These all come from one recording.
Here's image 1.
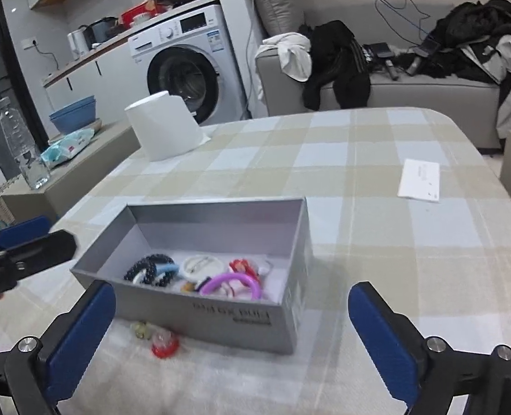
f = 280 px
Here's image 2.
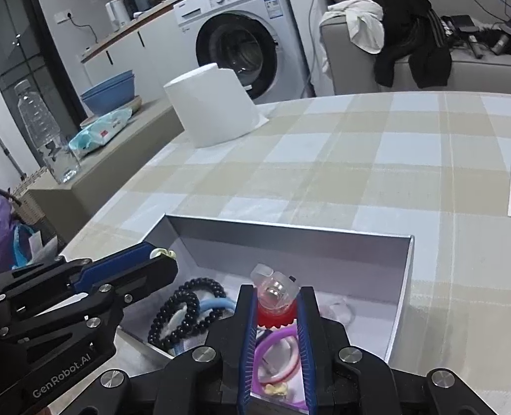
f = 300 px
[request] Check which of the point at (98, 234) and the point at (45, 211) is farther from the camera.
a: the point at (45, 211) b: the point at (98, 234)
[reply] a
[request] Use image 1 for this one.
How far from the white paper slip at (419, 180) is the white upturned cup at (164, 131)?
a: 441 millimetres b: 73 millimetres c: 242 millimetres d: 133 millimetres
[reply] a
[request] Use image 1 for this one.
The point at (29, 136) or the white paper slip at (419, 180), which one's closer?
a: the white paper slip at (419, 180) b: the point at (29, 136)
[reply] a
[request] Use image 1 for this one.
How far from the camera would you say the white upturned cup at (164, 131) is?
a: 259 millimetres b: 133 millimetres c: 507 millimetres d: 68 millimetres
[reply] c
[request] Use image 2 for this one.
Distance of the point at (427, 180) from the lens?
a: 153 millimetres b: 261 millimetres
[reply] b
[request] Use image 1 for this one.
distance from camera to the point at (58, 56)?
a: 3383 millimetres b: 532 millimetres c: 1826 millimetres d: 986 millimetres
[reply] c
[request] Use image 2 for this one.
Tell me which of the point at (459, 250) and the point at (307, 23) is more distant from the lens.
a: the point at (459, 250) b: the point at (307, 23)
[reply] b
